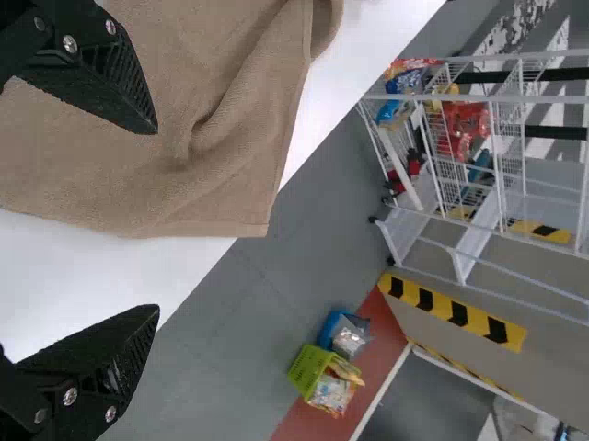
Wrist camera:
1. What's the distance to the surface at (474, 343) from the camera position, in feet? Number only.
6
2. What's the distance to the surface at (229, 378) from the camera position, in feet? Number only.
5
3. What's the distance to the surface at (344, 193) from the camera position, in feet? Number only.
6
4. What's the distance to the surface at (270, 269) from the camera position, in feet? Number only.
5
